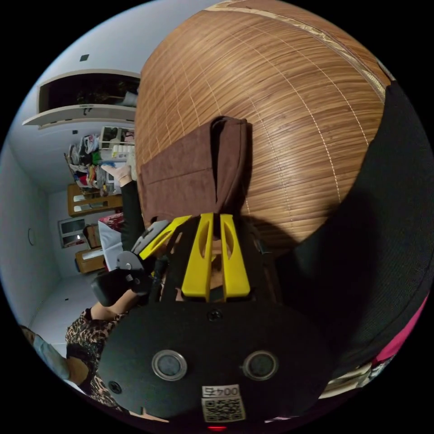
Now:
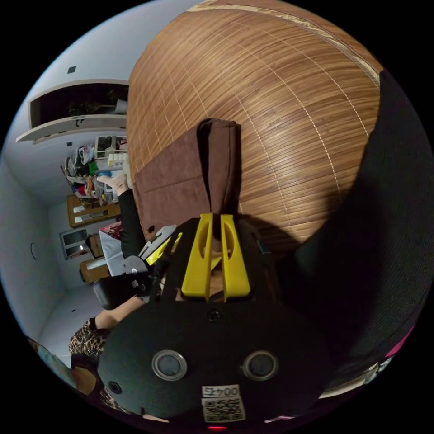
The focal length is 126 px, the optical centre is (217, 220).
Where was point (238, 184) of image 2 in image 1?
[246, 179]
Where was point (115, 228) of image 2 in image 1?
[114, 219]
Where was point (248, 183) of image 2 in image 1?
[256, 179]
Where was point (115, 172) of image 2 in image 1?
[118, 163]
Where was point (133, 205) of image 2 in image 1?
[136, 196]
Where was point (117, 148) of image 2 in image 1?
[122, 140]
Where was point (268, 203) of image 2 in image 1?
[273, 199]
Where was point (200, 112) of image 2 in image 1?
[214, 110]
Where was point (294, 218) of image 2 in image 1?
[296, 214]
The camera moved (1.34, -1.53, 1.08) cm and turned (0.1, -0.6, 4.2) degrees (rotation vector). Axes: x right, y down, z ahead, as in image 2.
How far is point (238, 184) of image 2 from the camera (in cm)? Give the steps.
Match in image 1: (246, 179)
Lens distortion: small
With the camera's turn undone = (246, 179) rotated by (-0.1, 0.6, -4.2) degrees = (244, 177)
Shift in y = 177 - 184 = -7 px, too small to triangulate
Depth by eye ≈ 21.2 cm
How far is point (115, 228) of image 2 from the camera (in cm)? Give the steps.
Match in image 1: (114, 219)
Lens distortion: too large to triangulate
Depth by eye ≈ 149.2 cm
